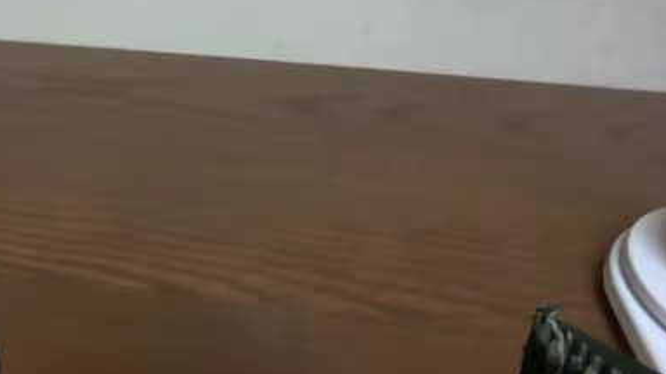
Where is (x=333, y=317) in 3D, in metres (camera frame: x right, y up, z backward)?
(-0.001, -0.072, -0.320)

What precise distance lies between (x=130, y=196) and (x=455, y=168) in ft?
0.817

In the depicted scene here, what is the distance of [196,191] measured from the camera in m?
0.401

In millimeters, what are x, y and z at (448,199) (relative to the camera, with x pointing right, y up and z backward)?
(82, -9, -424)

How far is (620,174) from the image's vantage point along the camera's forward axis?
474 mm

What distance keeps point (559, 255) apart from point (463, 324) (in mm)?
99

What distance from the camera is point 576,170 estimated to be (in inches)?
18.61

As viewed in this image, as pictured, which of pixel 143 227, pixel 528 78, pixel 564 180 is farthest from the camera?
pixel 528 78

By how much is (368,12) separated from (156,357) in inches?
16.58

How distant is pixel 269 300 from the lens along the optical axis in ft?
1.068

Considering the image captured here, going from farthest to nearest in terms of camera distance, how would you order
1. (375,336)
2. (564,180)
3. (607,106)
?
1. (607,106)
2. (564,180)
3. (375,336)

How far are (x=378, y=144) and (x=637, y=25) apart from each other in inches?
12.53

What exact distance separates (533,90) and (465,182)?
8.06 inches

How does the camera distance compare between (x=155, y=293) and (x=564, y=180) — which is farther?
(x=564, y=180)

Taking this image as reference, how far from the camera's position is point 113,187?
0.394 m

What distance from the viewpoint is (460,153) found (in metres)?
0.479

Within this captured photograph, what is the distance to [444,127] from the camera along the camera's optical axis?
513 millimetres

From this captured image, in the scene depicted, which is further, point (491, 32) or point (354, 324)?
point (491, 32)

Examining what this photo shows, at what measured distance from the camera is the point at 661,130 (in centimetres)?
54.4

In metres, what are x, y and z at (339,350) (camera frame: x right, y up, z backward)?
(0.002, -0.085, -0.302)

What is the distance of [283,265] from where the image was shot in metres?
0.349

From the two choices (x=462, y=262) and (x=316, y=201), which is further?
(x=316, y=201)

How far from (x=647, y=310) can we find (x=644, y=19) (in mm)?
385
